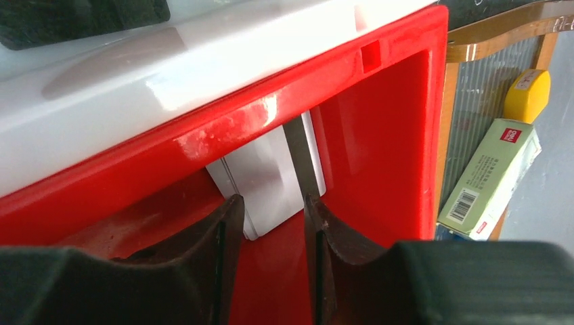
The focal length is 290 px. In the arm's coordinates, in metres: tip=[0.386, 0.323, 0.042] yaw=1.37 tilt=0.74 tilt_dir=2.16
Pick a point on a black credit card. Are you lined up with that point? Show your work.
Black credit card: at (40, 23)
Going straight down, the gripper lands at: (255, 187)
Offset right in the picture ≈ -0.076 m
Offset up in the picture ≈ 0.079 m
Picture right, in the arm's axes = (cos(yaw), sin(yaw)) = (cos(1.37), sin(1.37)) = (0.199, 0.980)
Picture up, in the arm's axes = (-sin(yaw), cos(yaw)) = (-0.980, 0.199)
Move = offset right × picture right + offset up × picture up = -0.076 × (0.199, 0.980) + 0.079 × (-0.980, 0.199) = (-0.093, -0.059) m
Target = tip + move = (0.386, 0.323) + (-0.093, -0.059) = (0.293, 0.264) m
Distance to move = √((-0.093)² + (-0.059)²) = 0.110 m
Lined up (within 0.02 m)? 0.110 ≥ 0.02, so no
